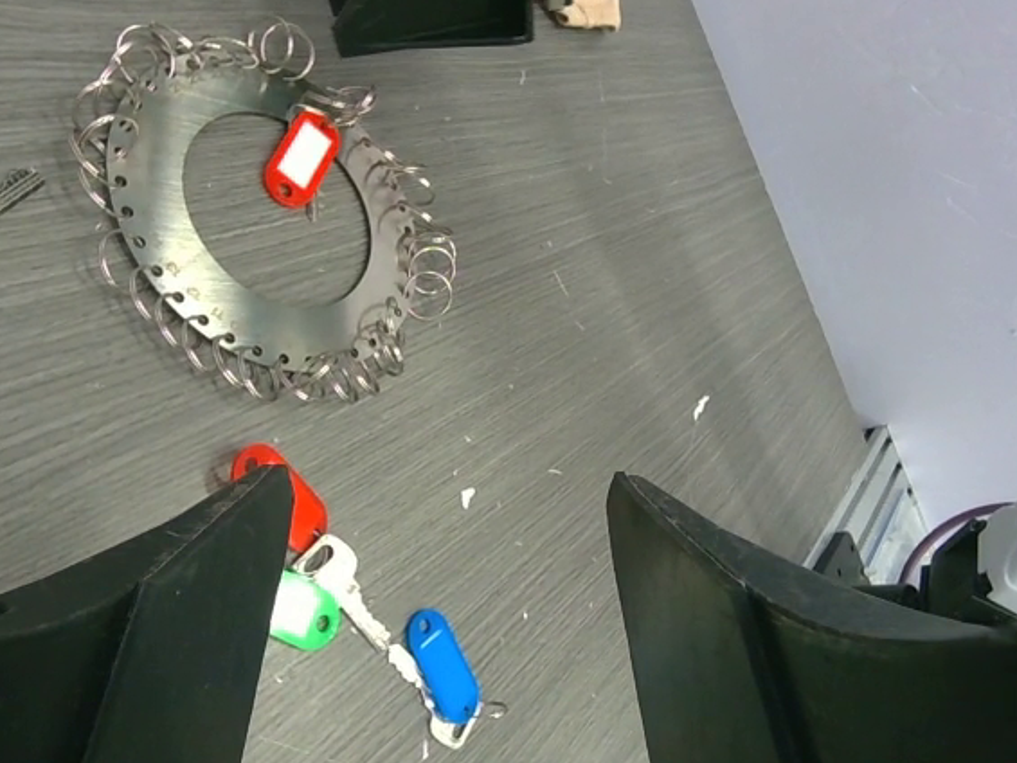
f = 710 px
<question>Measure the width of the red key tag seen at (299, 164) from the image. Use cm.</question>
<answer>2.1 cm</answer>
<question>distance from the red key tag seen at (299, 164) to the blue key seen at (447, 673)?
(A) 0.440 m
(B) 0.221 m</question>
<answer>B</answer>
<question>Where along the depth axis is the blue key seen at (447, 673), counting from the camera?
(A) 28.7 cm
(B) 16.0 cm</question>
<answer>A</answer>
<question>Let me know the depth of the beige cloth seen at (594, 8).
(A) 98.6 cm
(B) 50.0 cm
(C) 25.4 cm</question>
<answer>B</answer>
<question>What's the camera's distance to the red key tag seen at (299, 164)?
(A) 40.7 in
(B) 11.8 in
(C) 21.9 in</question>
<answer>B</answer>
